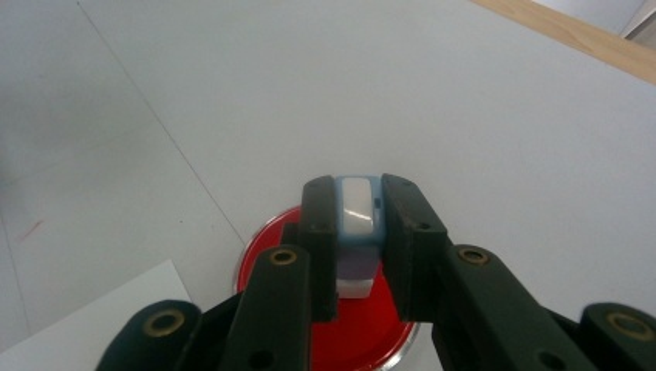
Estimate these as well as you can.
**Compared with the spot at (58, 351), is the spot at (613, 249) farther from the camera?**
yes

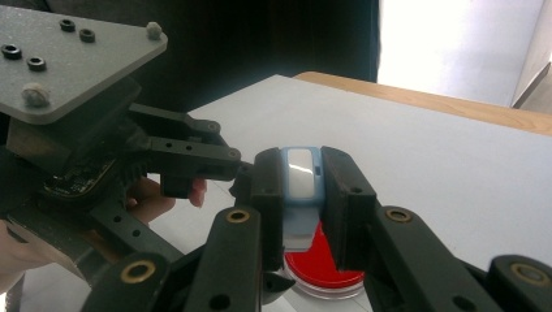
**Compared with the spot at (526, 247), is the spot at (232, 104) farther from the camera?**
yes

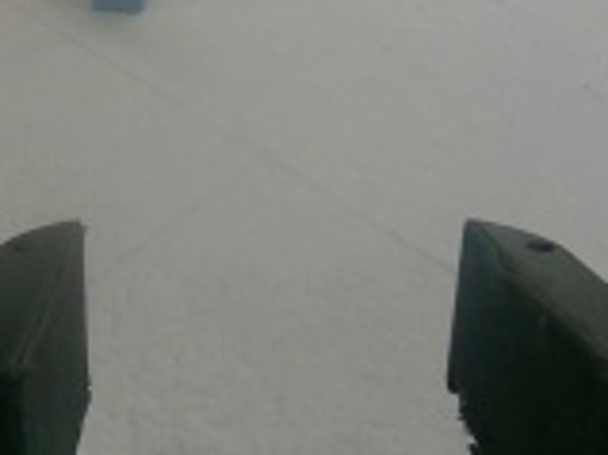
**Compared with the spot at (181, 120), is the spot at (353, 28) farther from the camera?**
yes

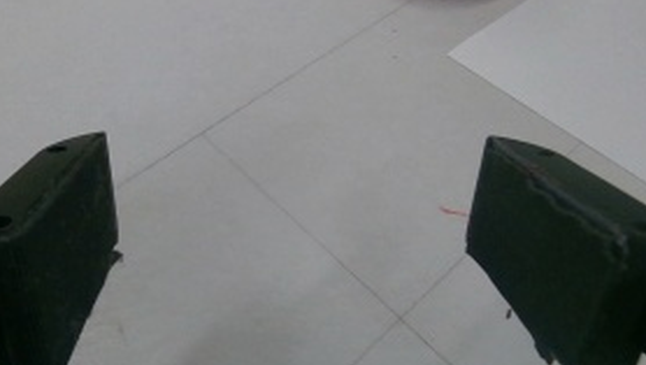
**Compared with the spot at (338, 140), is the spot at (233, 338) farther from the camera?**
no

